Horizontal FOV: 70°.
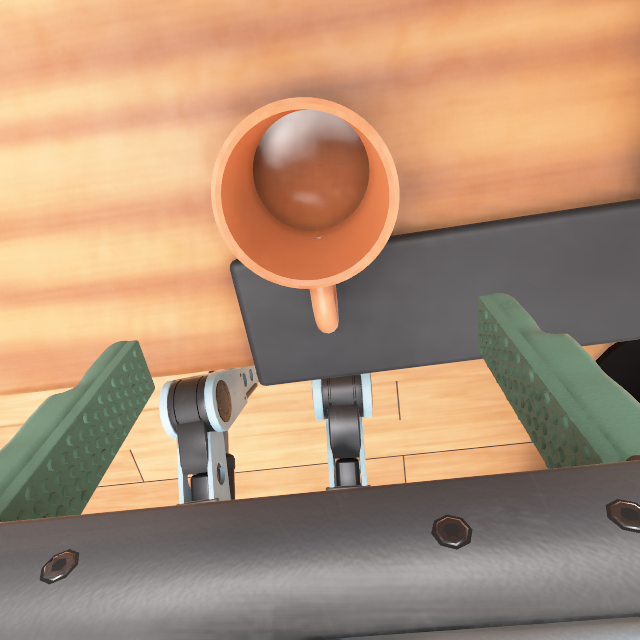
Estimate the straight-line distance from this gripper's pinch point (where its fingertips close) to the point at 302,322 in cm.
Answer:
13.3

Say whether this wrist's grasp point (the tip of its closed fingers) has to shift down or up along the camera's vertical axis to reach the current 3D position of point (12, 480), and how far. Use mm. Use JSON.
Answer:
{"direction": "down", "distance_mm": 26}

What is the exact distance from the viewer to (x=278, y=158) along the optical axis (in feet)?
0.814

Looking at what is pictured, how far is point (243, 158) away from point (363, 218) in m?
0.066

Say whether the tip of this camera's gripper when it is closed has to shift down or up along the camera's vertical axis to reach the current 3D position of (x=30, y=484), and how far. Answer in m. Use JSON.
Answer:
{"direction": "down", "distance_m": 0.027}

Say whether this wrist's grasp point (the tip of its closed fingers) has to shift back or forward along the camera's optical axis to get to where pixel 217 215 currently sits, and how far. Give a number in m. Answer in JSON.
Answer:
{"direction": "forward", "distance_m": 0.034}

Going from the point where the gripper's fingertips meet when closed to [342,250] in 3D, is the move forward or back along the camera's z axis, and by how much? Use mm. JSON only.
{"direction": "forward", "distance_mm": 69}

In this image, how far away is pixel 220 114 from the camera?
0.801 feet

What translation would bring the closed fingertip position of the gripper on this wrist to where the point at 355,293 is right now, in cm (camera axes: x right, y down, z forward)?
(2.6, -2.4, 12.3)

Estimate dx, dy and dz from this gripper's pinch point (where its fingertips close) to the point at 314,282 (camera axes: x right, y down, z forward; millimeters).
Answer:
(2, -24, 47)

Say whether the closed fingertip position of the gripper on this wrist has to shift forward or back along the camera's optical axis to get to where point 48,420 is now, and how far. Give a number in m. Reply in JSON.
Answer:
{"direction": "back", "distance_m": 0.038}

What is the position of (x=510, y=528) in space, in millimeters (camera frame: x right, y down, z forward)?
(23, 25, 55)

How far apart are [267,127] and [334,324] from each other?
0.106 metres

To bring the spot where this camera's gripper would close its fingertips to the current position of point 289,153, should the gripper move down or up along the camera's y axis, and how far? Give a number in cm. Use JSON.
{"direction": "up", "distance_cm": 9.8}

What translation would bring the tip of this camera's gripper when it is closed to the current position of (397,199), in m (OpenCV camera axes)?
(0.035, -0.056, 0.031)

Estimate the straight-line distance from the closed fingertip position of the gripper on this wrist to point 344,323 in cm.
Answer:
13.4

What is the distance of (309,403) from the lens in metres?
1.251

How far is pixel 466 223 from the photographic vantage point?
0.268m

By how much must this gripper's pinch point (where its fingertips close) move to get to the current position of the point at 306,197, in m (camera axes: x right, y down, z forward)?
(-0.004, -0.077, 0.104)

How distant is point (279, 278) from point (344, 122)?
9.9cm
